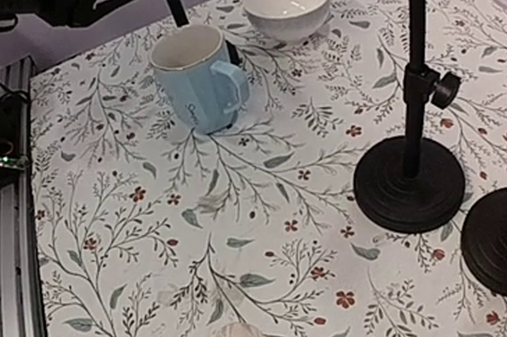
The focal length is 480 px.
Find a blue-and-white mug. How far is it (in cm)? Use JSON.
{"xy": [206, 88], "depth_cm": 49.7}
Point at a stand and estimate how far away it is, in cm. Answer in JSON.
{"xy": [407, 178], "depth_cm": 43.5}
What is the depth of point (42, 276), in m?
0.466
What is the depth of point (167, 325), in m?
0.405
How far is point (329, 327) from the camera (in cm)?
37.5
